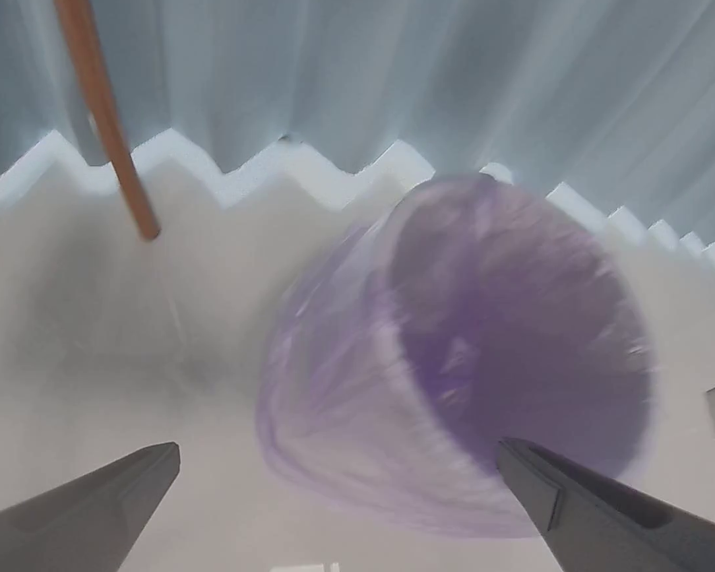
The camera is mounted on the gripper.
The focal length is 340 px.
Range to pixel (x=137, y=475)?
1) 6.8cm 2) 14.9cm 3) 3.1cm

1) 6.8cm

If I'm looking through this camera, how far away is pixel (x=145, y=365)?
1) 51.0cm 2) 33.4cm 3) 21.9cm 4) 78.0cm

2) 33.4cm

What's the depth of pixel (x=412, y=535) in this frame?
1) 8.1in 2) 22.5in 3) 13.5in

3) 13.5in

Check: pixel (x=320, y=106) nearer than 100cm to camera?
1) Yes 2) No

1) Yes

